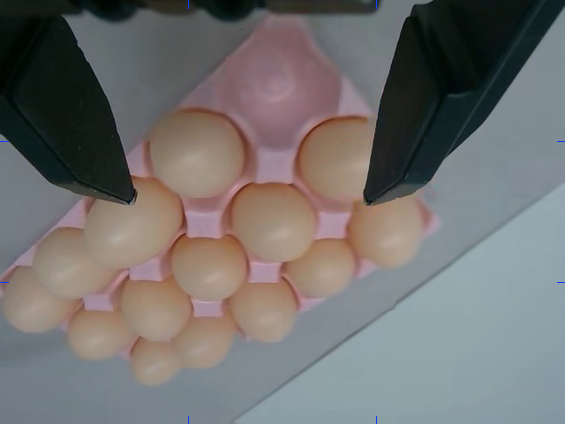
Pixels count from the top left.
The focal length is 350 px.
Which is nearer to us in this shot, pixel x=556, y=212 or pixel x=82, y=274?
Pixel x=82, y=274.
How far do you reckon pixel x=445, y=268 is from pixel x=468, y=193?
6.6 centimeters.
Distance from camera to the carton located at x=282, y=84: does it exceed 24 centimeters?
No.
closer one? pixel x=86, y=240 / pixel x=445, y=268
Pixel x=86, y=240.
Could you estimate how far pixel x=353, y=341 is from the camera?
29.7 centimeters.
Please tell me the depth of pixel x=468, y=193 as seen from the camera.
20.8 centimeters.
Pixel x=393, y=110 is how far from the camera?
7.8 centimeters.
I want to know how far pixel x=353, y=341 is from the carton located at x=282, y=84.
22.8 centimeters.
